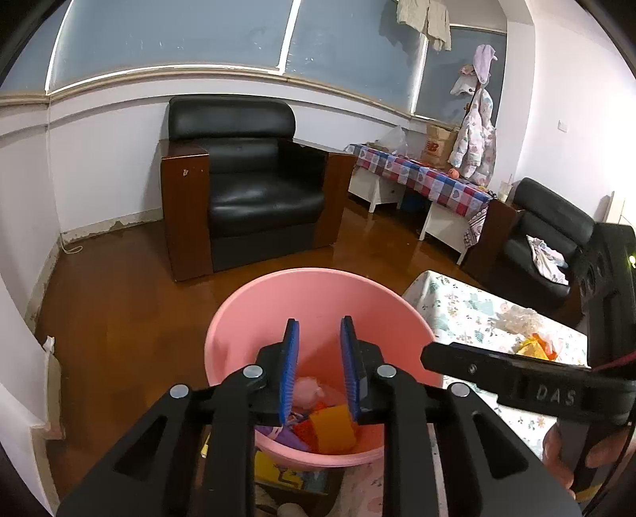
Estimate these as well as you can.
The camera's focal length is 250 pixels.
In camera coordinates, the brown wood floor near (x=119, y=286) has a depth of 828 millimeters.
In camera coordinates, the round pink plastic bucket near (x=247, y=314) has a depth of 251 millimeters.
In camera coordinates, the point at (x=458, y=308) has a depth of 333 millimeters.
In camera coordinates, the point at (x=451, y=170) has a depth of 1469 millimeters.
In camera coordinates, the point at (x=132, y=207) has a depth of 1206 millimeters.
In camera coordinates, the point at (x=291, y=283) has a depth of 288 millimeters.
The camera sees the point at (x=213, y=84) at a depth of 1064 millimeters.
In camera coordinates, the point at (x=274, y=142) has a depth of 1329 millimeters.
